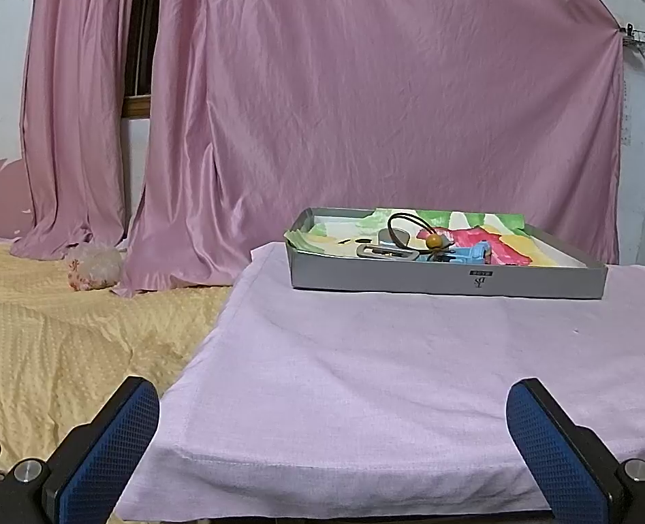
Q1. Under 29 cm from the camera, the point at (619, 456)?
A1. yes

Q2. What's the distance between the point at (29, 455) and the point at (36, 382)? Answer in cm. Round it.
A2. Somewhere around 19 cm.

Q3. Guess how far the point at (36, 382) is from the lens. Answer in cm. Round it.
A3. 58 cm from the camera.

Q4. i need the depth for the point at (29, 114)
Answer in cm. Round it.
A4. 135 cm.

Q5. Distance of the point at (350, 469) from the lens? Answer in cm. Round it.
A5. It's about 18 cm away.

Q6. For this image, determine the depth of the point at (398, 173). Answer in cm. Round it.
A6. The depth is 121 cm.

